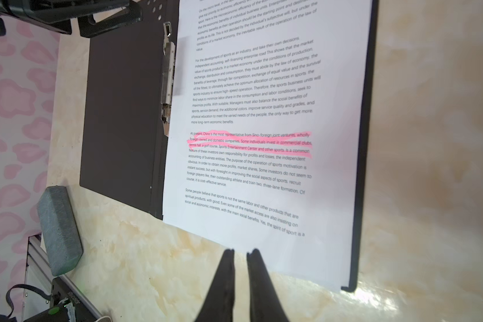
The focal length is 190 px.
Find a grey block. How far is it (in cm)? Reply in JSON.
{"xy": [60, 232], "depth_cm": 36.9}
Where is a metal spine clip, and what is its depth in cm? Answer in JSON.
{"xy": [169, 47], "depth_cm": 26.0}
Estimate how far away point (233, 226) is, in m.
0.201
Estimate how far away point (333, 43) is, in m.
0.160
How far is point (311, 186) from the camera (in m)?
0.164
